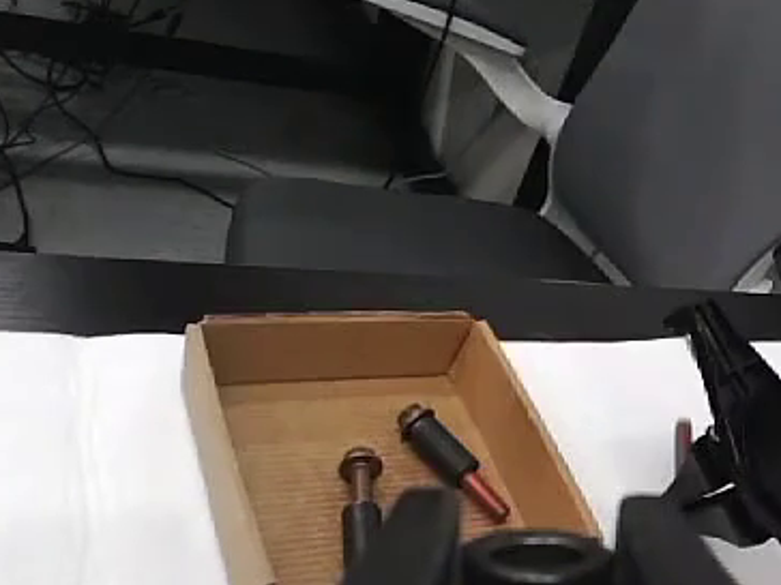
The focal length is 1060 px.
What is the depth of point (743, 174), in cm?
107.0
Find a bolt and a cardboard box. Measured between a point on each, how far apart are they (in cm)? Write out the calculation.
Bolt: at (359, 470), depth ≈ 48.8 cm
Cardboard box: at (292, 391), depth ≈ 53.3 cm
Gap in the image plane ≈ 5.2 cm
Depth gap = 53.3 - 48.8 = 4.5 cm
Distance = √(gap in the image plane² + depth gap²) = √(5.2² + 4.5²) = 6.9 cm
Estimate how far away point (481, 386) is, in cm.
55.6
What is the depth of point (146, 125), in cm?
199.7
